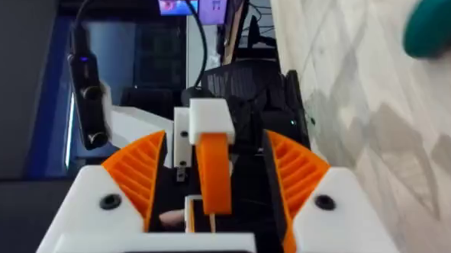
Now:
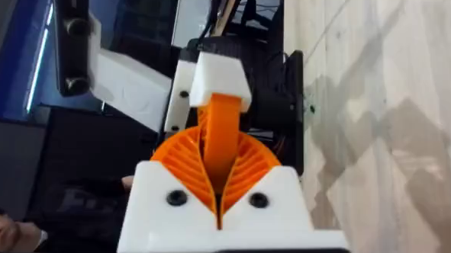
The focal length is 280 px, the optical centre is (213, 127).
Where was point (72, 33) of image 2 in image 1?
[88, 98]
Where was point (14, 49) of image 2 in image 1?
[48, 111]
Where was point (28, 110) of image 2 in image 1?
[67, 165]
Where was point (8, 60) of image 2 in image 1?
[44, 122]
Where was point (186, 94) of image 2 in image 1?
[186, 133]
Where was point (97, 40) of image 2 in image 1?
[108, 100]
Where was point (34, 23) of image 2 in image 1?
[62, 84]
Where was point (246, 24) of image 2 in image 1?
[253, 46]
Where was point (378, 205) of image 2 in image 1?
[380, 202]
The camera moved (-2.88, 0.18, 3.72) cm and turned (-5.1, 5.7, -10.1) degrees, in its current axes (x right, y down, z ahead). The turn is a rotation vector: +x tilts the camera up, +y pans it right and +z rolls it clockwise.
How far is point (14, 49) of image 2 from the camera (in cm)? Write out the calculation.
Same point in image 1: (48, 111)
Lens distortion: small
With the camera's turn undone = (48, 111) rotated by (5.1, -5.7, 10.1) degrees = (14, 50)
Disparity in y = 50 − 49 = 1 px, too small to triangulate
Depth ≈ 210.9 cm
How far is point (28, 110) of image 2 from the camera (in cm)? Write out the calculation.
Same point in image 1: (67, 165)
Lens distortion: small
With the camera's turn undone = (67, 165) rotated by (5.1, -5.7, 10.1) degrees = (28, 111)
Disparity in y = 111 − 110 = 1 px, too small to triangulate
Depth ≈ 220.3 cm
